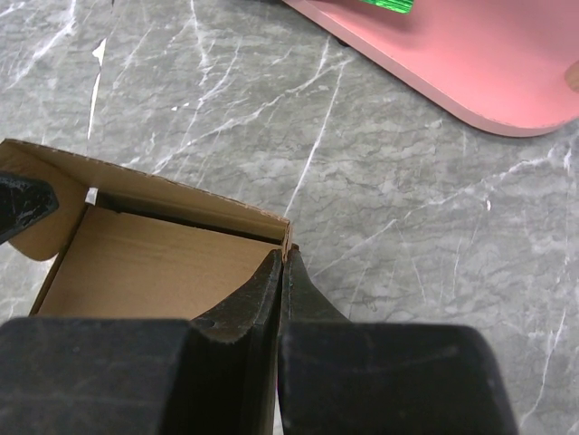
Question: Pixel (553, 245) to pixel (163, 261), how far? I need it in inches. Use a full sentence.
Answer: The distance of pixel (553, 245) from pixel (163, 261) is about 12.0 inches.

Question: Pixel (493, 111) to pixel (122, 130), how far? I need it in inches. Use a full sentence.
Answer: The distance of pixel (493, 111) from pixel (122, 130) is about 12.2 inches.

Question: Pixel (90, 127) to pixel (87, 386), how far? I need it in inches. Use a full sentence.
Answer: The distance of pixel (90, 127) from pixel (87, 386) is about 12.6 inches.

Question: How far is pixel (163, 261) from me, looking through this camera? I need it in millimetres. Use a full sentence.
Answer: The range from the camera to pixel (163, 261) is 172 millimetres.

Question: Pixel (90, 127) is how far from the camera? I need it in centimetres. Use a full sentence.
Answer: The camera sees pixel (90, 127) at a depth of 29.6 centimetres.

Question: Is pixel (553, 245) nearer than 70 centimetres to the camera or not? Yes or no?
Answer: Yes.

